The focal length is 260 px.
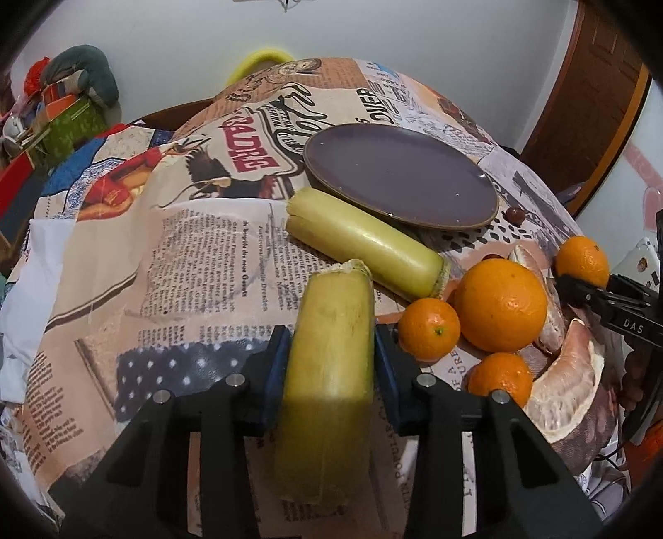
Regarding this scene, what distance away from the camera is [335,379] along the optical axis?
8.7 centimetres

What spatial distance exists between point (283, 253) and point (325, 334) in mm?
74

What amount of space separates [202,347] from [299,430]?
0.06 meters

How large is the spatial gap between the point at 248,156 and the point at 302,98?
0.21 metres

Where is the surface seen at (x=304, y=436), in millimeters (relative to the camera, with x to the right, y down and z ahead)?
(-10, 59, 75)

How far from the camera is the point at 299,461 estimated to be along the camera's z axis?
6.9 centimetres

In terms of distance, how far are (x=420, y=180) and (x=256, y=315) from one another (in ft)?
0.66

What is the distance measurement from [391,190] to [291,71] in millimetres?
431

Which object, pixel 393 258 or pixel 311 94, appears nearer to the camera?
pixel 393 258

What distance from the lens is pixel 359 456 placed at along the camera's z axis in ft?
0.24

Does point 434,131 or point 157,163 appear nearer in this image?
point 157,163

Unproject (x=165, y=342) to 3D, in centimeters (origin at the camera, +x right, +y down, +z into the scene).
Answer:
(-8.7, 3.9, 10.8)

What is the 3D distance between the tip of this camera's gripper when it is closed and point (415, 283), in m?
0.05

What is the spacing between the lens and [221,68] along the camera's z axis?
36.48 inches

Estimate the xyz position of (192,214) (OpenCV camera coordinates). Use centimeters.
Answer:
(-10.0, -3.8, 15.9)

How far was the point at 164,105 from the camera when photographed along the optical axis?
97.6 centimetres

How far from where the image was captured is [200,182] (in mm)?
180

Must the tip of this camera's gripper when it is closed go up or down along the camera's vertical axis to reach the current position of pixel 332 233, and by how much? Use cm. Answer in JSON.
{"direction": "up", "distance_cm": 5.5}

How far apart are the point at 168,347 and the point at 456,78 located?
1918 millimetres

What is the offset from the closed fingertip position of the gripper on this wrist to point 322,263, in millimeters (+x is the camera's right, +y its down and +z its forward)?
(-6, -38, 28)

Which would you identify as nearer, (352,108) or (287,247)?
(287,247)

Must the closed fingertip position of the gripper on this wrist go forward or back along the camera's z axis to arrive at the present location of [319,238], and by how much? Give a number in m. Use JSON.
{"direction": "forward", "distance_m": 0.021}

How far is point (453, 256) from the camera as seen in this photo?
0.18 m

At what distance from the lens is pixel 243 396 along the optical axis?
70mm

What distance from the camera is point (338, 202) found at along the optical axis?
0.515 ft

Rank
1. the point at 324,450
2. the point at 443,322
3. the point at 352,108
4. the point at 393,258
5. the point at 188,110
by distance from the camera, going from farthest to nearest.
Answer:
the point at 188,110 → the point at 352,108 → the point at 393,258 → the point at 443,322 → the point at 324,450

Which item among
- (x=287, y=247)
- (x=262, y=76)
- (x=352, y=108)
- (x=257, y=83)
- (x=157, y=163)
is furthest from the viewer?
(x=262, y=76)
